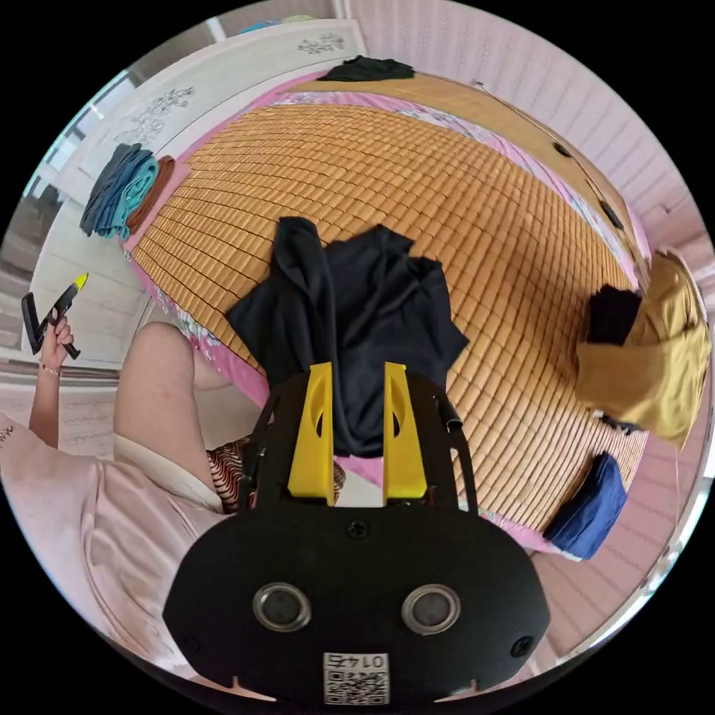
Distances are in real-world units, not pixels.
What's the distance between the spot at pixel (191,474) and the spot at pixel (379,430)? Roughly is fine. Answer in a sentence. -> The distance from the spot at pixel (191,474) to the spot at pixel (379,430) is 34 centimetres.
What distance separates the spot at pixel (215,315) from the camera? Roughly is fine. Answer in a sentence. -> In this image, the depth of the spot at pixel (215,315) is roughly 32 centimetres.
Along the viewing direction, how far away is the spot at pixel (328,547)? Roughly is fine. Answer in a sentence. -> The spot at pixel (328,547) lies at roughly 4 centimetres from the camera.
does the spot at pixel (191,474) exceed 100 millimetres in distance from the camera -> yes
